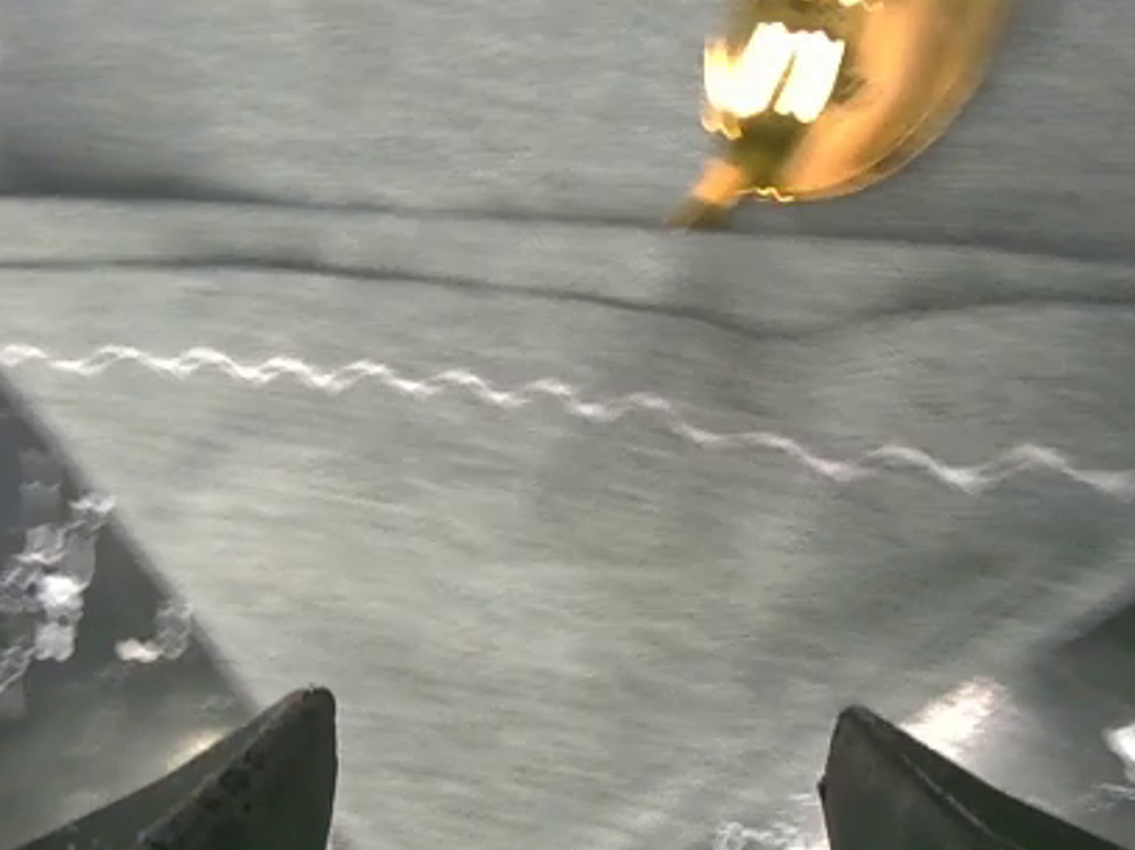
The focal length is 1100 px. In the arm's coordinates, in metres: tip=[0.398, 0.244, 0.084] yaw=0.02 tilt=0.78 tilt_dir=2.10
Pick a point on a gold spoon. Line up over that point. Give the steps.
Gold spoon: at (854, 51)
Spot straight below the gripper: (729, 617)
Offset right in the image ~ 0.026 m
Offset up in the image ~ 0.092 m
Image right, in the arm's axes = (cos(yaw), sin(yaw)) = (cos(0.02), sin(0.02)) = (1.000, 0.020)
Image up, in the arm's axes = (-sin(yaw), cos(yaw)) = (-0.020, 1.000)
Move = offset right * image right + offset up * image up = 0.026 * (1.000, 0.020) + 0.092 * (-0.020, 1.000) = (0.024, 0.093) m
New position = tip + move = (0.398, 0.244) + (0.024, 0.093) = (0.422, 0.337) m
Length of the move = sqrt(0.024**2 + 0.093**2) = 0.096 m
Lined up already (within 0.02 m)? 0.096 >= 0.02, so no
